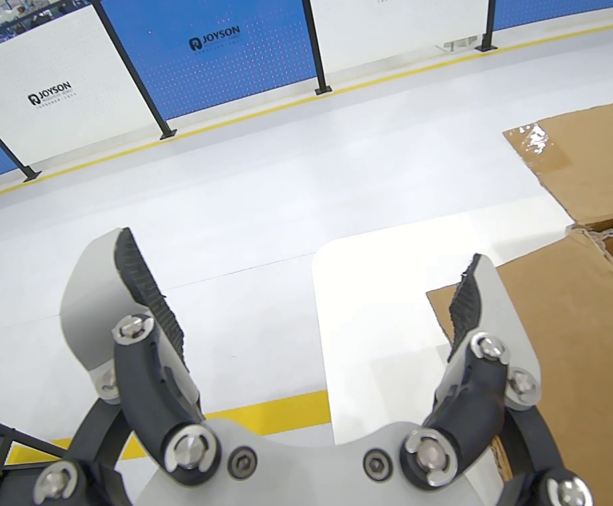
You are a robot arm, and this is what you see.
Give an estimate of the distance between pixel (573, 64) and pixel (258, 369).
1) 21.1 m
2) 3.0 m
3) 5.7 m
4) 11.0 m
2)

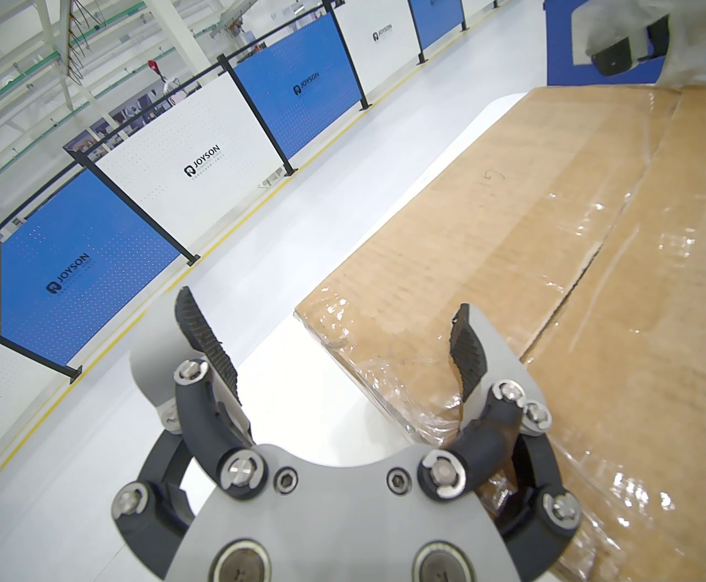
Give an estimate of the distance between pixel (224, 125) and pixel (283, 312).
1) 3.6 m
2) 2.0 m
2)

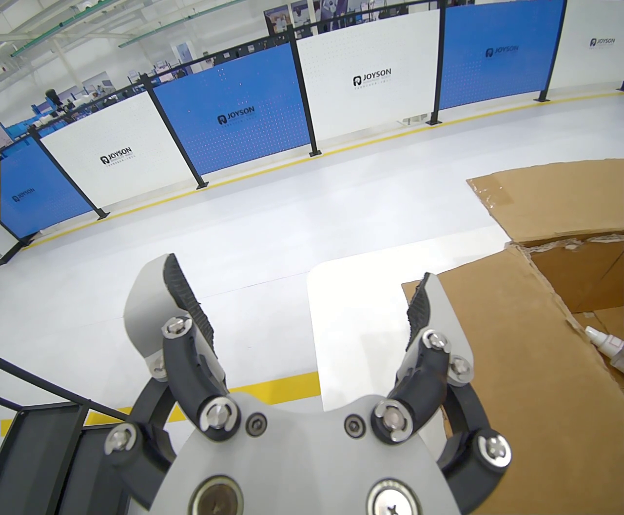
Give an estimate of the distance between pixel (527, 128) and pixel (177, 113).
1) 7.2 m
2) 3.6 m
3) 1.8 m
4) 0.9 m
2)

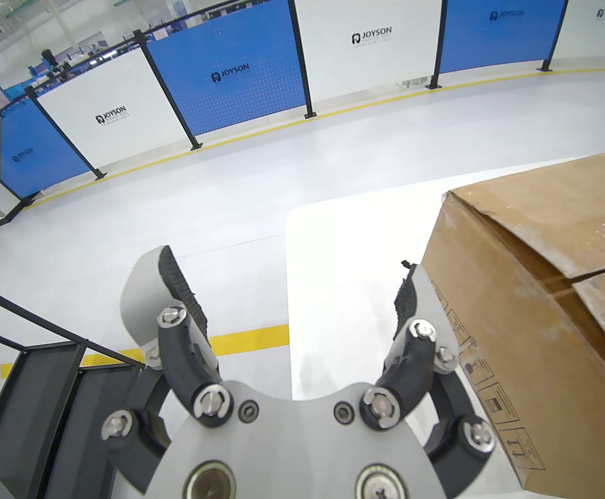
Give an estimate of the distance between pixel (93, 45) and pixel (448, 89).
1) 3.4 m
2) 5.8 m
2)

